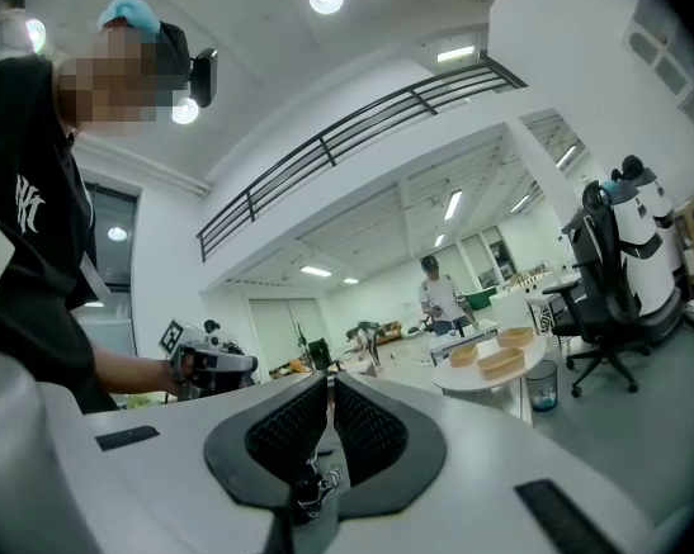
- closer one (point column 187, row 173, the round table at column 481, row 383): The round table at column 481, row 383.
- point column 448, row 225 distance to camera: 5.08 m.
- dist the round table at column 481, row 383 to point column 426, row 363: 3.35 m.
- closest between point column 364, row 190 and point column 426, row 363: Point column 364, row 190.
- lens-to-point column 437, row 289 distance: 2.20 m.
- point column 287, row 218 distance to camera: 2.32 m.
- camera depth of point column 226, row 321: 3.25 m.
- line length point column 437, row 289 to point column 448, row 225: 3.77 m.
